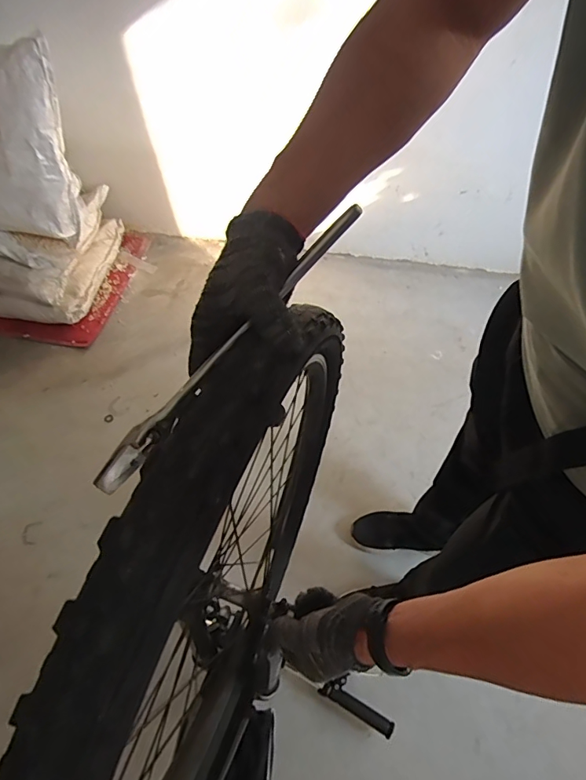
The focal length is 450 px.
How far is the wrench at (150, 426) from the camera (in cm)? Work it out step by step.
Edge pixels: (353, 206), (101, 493)
Real span across the line of sight ≈ 28.1 cm
Span in pixels = √((353 − 101)² + (493 − 206)²) = 382 px
Distance from the camera = focal length × real span / span in pixels = 450 × 28.1 / 382 = 33.1 cm
